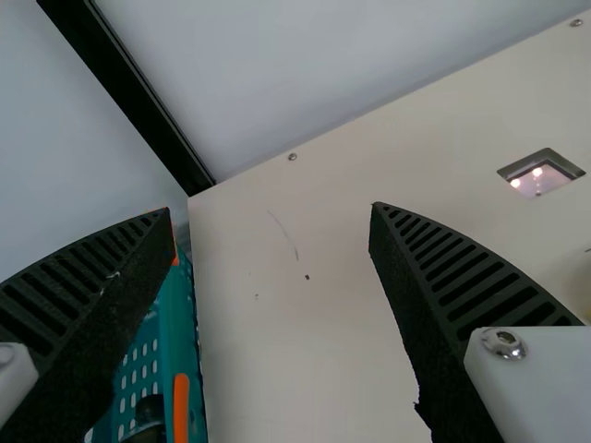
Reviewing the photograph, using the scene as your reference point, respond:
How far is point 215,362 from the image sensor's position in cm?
35.3

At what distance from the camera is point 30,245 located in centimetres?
58.0

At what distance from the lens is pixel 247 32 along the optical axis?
0.461 m

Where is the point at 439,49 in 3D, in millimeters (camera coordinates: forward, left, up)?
(541, -217, 252)

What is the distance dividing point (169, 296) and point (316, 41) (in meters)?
0.379

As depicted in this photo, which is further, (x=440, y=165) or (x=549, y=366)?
(x=440, y=165)

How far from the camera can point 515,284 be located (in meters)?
0.085

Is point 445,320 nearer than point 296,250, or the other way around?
point 445,320

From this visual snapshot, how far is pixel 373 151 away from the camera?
47.1 cm

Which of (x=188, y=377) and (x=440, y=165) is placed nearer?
(x=188, y=377)

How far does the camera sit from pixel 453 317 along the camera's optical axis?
83mm

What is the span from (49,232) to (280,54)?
17.99 inches

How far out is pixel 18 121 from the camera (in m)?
0.460

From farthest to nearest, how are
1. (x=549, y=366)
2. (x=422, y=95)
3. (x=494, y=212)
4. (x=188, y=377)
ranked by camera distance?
(x=422, y=95) > (x=494, y=212) > (x=188, y=377) > (x=549, y=366)

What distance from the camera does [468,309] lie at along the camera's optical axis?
8.4 cm

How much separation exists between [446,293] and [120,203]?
584 mm

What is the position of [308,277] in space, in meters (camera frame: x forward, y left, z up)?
(0.381, -0.014, -0.065)

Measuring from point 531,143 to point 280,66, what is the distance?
12.90 inches

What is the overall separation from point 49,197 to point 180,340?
1.206 ft

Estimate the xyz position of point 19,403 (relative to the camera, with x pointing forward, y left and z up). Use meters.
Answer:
(0.062, 0.048, -0.033)

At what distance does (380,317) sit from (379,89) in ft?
1.225

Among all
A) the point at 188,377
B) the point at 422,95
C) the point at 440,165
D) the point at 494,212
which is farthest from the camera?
the point at 422,95

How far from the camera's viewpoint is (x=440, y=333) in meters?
0.079
